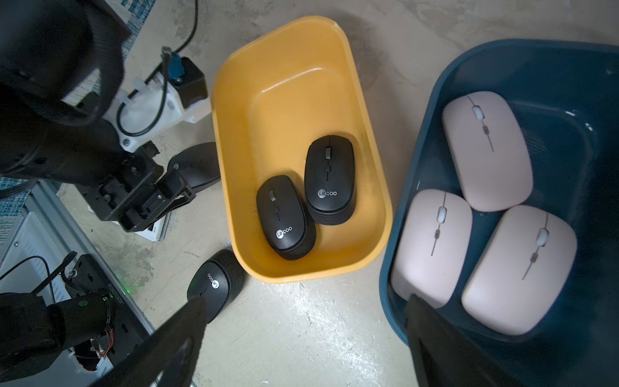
- How far must the arm move sideways so the gripper is aligned with the blue bin at (555, 81)? Answer in cm.
= right by 21.6
- From the gripper's perspective, how far above or below its aim is the blue bin at (555, 81)? Answer in cm.
= up by 8.4
- Within 3.2 centimetres, is the end effector aimed at the black mouse at (287, 222)?
= No.
- Figure out the distance from the fingertips to the yellow plastic bin at (287, 97). Answer in cm. Digits only.
= 27.2
